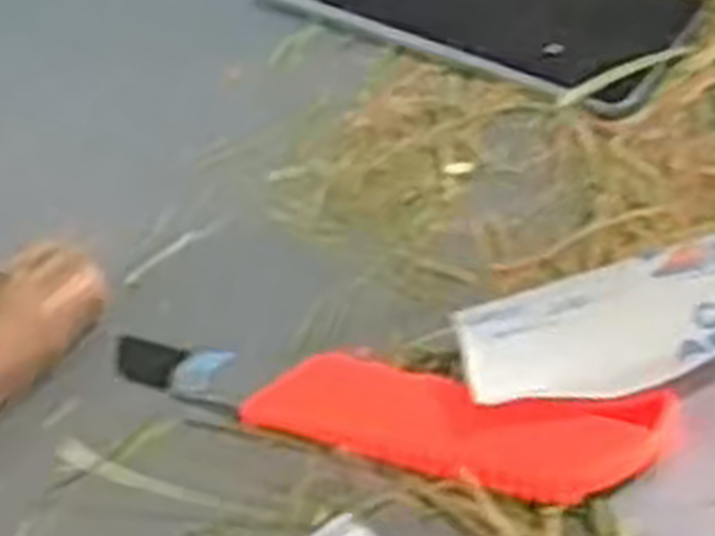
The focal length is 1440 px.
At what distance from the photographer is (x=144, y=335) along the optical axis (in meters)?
0.457

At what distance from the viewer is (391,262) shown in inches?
18.40

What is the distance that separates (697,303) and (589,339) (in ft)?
0.107

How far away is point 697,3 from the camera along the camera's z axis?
0.540 metres

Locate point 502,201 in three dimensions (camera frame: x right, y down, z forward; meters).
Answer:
(0.048, -0.022, 0.479)

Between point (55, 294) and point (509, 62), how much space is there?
19.7cm

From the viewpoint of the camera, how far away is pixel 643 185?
47.7cm

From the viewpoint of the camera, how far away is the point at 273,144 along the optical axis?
20.05 inches

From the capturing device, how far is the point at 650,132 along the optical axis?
49.6cm

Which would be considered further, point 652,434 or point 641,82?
point 641,82

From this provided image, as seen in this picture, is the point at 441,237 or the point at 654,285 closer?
the point at 654,285

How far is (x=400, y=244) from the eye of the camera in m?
0.472

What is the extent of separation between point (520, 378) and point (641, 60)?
0.184 m

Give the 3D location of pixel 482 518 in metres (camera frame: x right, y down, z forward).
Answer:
(0.034, 0.068, 0.384)

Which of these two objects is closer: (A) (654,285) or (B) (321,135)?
(A) (654,285)

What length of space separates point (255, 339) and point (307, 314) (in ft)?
0.061

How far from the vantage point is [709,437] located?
0.386 m

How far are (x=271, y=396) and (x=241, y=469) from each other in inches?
0.94

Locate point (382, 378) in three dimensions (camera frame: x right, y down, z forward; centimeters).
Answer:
(0.7, 3.2, 41.5)

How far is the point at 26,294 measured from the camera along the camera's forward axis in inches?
16.76

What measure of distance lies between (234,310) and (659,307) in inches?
5.54
